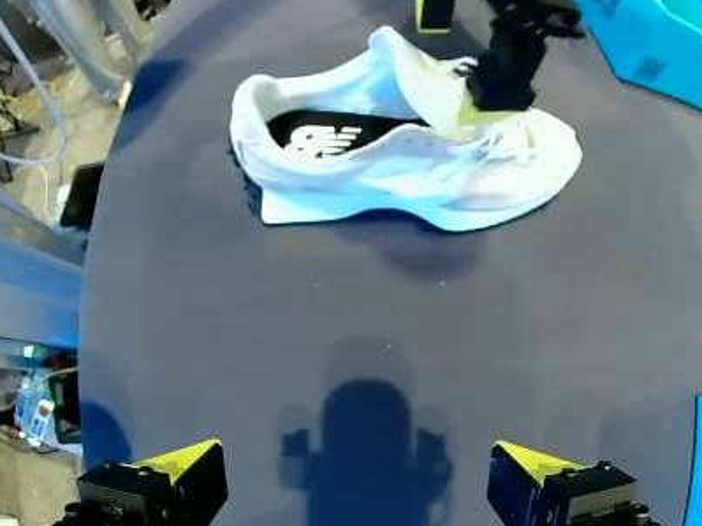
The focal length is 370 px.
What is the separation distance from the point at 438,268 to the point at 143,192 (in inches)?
11.93

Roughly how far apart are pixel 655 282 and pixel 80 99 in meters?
2.350

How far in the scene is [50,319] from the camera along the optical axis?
0.539m

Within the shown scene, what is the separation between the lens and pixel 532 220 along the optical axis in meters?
0.306

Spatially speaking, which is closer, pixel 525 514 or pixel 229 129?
pixel 525 514

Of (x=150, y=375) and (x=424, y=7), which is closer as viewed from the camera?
(x=424, y=7)

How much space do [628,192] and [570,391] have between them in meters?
0.223

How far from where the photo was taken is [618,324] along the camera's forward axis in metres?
0.273

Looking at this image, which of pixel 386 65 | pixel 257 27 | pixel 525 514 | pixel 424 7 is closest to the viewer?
pixel 525 514

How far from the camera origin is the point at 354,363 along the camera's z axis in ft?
0.922

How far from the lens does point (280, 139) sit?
0.289m

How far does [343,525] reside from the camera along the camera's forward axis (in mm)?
243

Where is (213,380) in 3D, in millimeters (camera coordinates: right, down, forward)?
(-116, 96, 283)

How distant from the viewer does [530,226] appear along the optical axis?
0.998ft

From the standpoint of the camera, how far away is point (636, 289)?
28.1cm

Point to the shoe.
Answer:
[407, 153]

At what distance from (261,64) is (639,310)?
47.8 cm

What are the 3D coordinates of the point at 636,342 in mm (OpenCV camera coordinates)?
(268, 64, 267)
